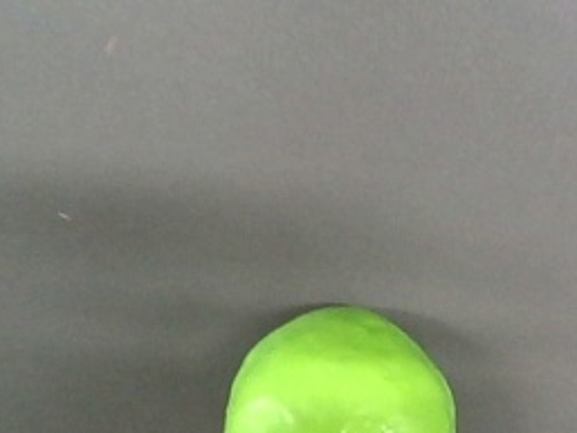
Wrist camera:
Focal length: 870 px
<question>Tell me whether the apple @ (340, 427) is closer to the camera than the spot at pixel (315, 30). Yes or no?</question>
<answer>yes</answer>
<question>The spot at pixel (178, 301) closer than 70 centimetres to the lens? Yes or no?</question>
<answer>yes</answer>
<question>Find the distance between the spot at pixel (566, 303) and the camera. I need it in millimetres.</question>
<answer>about 302 millimetres</answer>
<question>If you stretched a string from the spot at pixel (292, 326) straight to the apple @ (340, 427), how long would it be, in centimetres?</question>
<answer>about 3.8 centimetres</answer>
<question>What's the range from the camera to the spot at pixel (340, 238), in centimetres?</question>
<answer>about 31.1 centimetres</answer>
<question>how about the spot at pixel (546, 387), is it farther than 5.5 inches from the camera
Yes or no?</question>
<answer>yes</answer>
